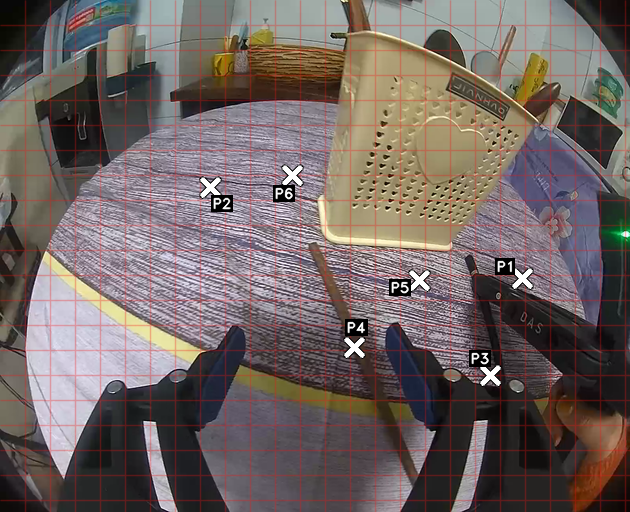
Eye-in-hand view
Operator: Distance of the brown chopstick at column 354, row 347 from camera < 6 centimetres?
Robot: no
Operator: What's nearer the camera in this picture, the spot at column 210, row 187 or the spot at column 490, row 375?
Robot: spot at column 490, row 375
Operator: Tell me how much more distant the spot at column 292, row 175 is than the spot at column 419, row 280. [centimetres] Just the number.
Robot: 6.1
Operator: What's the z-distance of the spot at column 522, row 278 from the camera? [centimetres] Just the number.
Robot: 21.1
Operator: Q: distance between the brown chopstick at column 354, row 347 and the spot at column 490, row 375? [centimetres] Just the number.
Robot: 11.8
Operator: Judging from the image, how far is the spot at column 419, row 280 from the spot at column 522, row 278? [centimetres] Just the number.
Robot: 16.7
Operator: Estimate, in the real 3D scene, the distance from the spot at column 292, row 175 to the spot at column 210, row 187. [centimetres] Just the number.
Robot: 8.7
